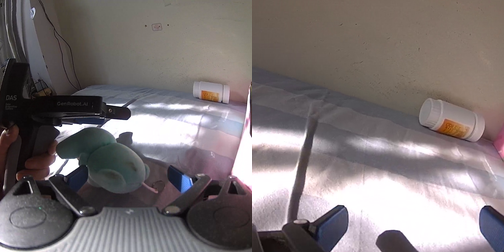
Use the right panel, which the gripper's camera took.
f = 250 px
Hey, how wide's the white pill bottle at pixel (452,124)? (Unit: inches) The white pill bottle at pixel (452,124): about 1.9in.
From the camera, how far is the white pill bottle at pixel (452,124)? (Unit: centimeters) Looks like 38.8cm.
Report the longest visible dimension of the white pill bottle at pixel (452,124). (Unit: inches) I'd put the white pill bottle at pixel (452,124) at 4.4in.
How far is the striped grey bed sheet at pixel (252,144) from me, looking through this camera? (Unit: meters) Close to 0.207m.
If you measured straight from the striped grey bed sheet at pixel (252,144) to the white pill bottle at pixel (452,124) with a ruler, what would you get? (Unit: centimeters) That's roughly 28.6cm.
